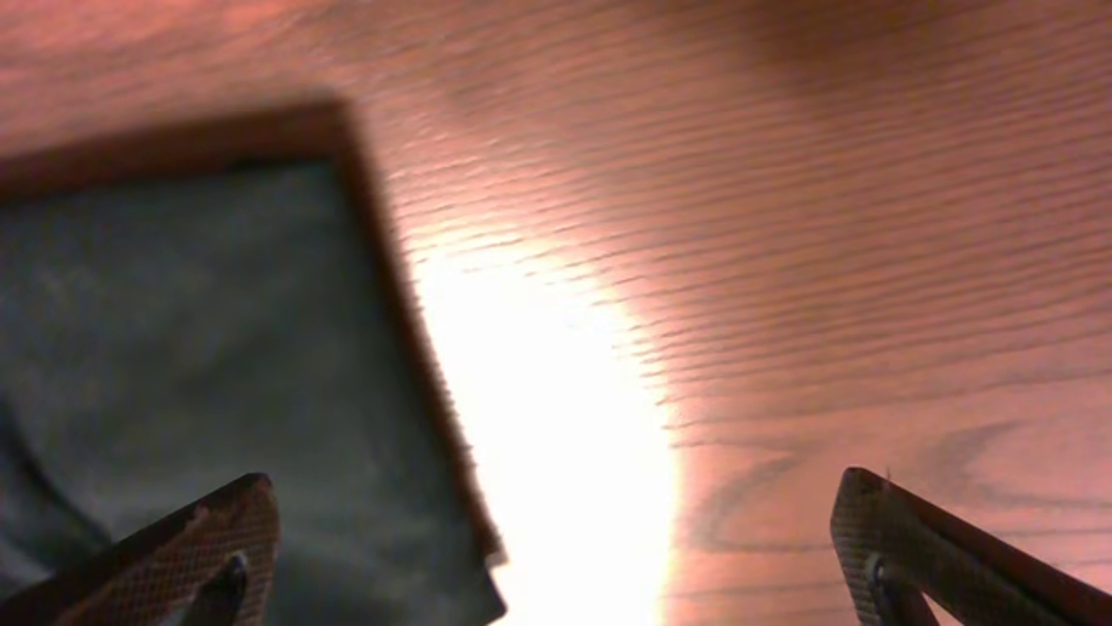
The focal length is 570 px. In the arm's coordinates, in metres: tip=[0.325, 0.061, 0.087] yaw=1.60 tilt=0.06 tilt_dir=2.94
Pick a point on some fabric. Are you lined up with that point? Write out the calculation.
Fabric: at (202, 348)
Going straight down, the gripper lands at: (548, 306)
Error right in the picture ≈ -0.121 m
Error up in the picture ≈ -0.017 m
Picture right, in the arm's axes = (cos(yaw), sin(yaw)) = (cos(1.60), sin(1.60)) = (-0.029, 1.000)
Picture up, in the arm's axes = (-sin(yaw), cos(yaw)) = (-1.000, -0.029)
Move = error right × picture right + error up × picture up = -0.121 × (-0.029, 1.000) + (-0.017) × (-1.000, -0.029) = (0.021, -0.121) m
Target = tip + move = (0.325, 0.061) + (0.021, -0.121) = (0.346, -0.060) m
Length of the move = √(0.021² + (-0.121)²) = 0.123 m
Lined up (within 0.02 m)? 0.123 ≥ 0.02, so no
